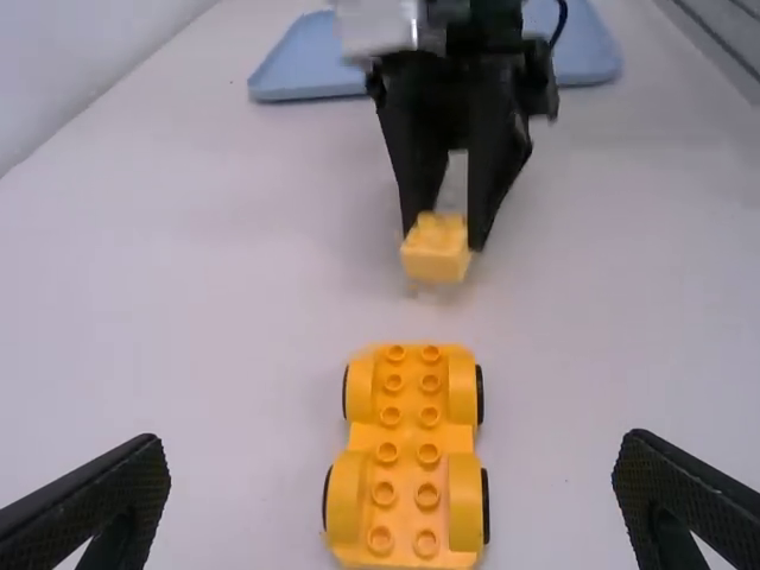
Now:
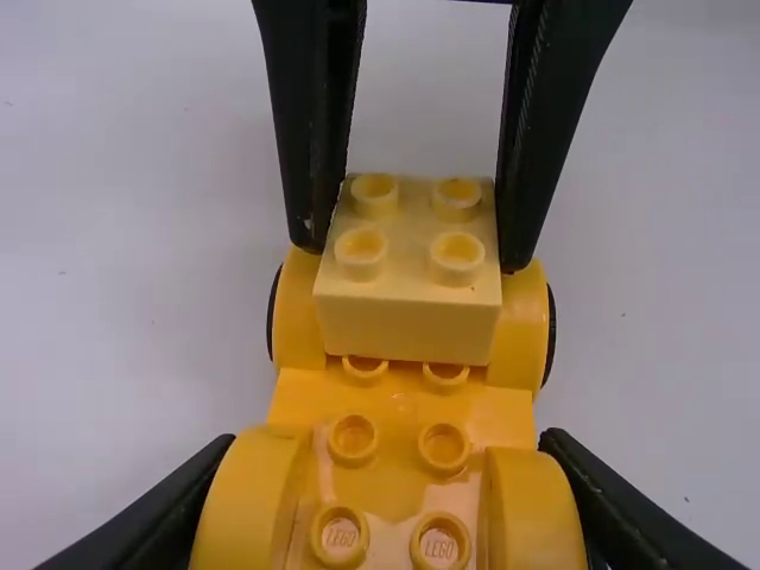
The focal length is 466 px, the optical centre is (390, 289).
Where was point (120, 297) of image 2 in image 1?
[276, 374]
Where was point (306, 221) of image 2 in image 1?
moved
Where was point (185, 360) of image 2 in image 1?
[314, 409]
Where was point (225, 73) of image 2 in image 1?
[319, 217]
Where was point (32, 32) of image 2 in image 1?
[200, 194]
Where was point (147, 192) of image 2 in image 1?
[282, 309]
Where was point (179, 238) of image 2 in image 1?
[304, 338]
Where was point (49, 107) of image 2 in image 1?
[219, 251]
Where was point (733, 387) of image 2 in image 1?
[615, 424]
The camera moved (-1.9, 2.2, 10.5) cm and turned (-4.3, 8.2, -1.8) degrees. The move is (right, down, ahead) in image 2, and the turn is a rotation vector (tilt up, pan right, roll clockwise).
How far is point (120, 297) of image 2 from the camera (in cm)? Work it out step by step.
In image 1: (276, 374)
Lens distortion: small
Corrected for the turn = (276, 374) rotated by (4.3, -8.2, 1.8) degrees = (202, 337)
Disparity in x = 202 - 120 = 82 px
Pixels from centre = 202 - 390 = -188 px
Depth = (focal length × move right - pixels from centre × move ahead) / disparity = (466 × (-1.9) - (-188) × 10.5) / 82 = (-885.4 - (-1974)) / 82 = 1088.6 / 82 = 13.3 cm
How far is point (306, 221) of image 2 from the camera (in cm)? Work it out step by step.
In image 1: it moved, so can't triangulate
Depth by eye ≈ 8.5 cm
